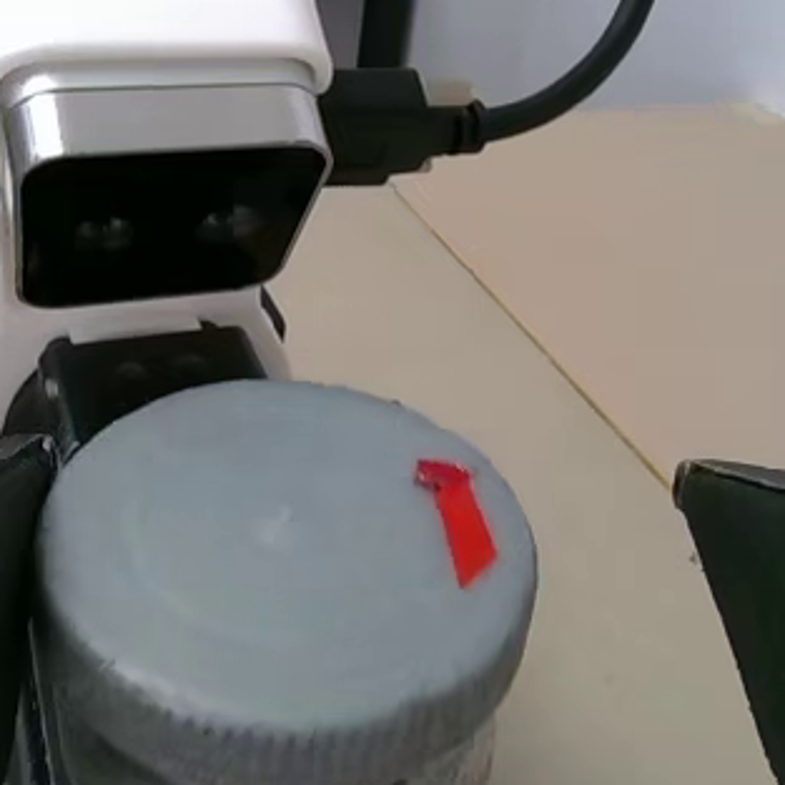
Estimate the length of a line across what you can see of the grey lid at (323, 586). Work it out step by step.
True size ≈ 4.3 cm
Opposite edges: (43, 586), (535, 586)
Apparent size = 535 - 43 = 492 px
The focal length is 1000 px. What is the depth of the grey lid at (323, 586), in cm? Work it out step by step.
Depth = focal length · true size / apparent size = 1000 · 4.3 / 492 = 8.7 cm
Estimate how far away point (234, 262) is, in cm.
15.2
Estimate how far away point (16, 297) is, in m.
0.150
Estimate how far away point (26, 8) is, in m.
0.124
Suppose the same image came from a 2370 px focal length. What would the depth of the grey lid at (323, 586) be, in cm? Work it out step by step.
Depth = focal length · true size / apparent size = 2370 · 4.3 / 492 = 20.7 cm
